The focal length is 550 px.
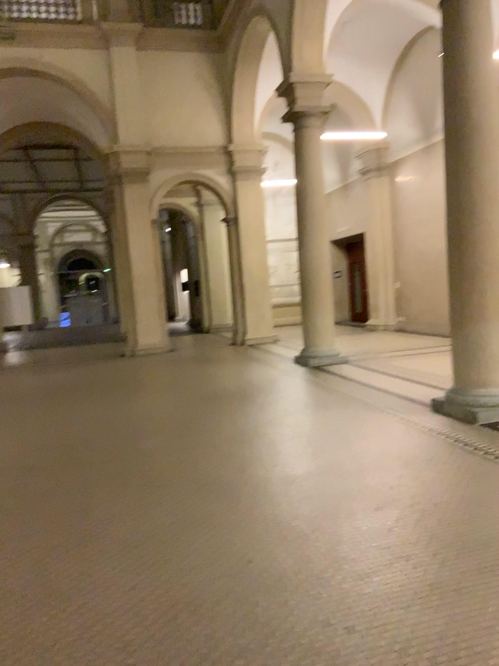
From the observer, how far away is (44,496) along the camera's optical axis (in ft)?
12.9

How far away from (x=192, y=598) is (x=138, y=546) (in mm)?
653

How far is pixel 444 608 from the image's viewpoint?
7.68ft

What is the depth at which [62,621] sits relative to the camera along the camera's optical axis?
241cm

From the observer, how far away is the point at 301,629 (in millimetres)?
2266

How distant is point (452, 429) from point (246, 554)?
2.67 metres

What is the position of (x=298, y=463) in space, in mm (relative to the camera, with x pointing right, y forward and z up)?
(394, 4320, -1072)

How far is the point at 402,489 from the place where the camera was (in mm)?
3656

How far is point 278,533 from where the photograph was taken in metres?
3.14

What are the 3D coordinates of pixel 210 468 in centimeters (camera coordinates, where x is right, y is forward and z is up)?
(-30, 433, -111)

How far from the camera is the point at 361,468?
4.11m

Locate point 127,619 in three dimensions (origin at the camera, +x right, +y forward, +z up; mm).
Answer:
(-525, 2402, -1273)

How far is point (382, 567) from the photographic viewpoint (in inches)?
106

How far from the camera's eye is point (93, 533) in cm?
328

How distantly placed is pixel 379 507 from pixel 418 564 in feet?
2.29
